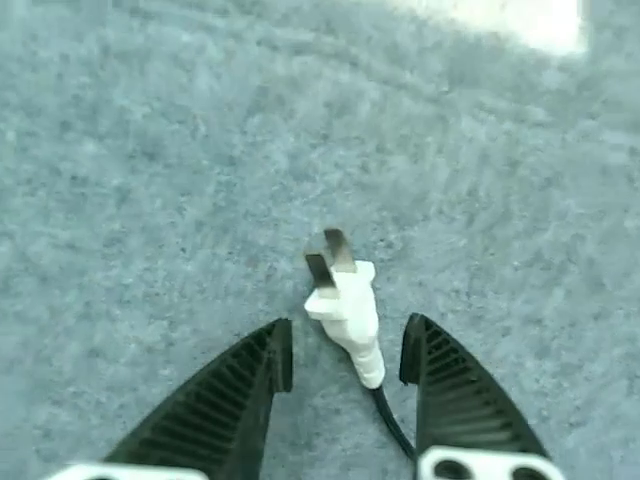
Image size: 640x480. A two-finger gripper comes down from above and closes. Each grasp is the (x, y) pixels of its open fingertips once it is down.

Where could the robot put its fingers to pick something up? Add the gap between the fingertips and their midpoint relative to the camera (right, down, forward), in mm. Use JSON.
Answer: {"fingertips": [[257, 328], [417, 300]], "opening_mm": 54, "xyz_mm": [3, 24, 148]}

